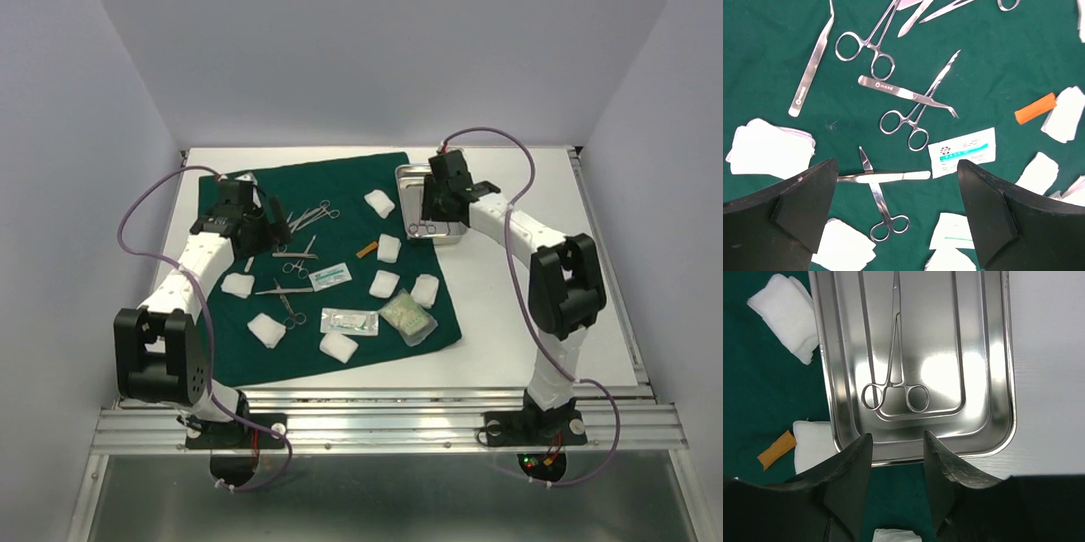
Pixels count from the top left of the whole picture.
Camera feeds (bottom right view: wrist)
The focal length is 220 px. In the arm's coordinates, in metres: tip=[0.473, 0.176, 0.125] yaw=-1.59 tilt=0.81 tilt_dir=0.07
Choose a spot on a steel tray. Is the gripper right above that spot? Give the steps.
Steel tray: at (1008, 383)
Where the gripper would land: (908, 420)
Gap right in the picture ≈ 0.088 m
Gap up in the picture ≈ 0.036 m
Picture right, in the arm's axes = (cos(yaw), sin(yaw)) = (cos(-1.59), sin(-1.59)) = (-0.019, -1.000)
Picture up, in the arm's axes = (-sin(yaw), cos(yaw)) = (1.000, -0.019)
Move = gap right · picture right + gap up · picture up = 0.088 · (-0.019, -1.000) + 0.036 · (1.000, -0.019) = (0.034, -0.089) m
New position = tip + move = (0.473, 0.176) + (0.034, -0.089) = (0.507, 0.087) m
Distance to move = √(0.034² + (-0.089)²) = 0.095 m
Lined up (within 0.02 m)? 0.095 ≥ 0.02, so no
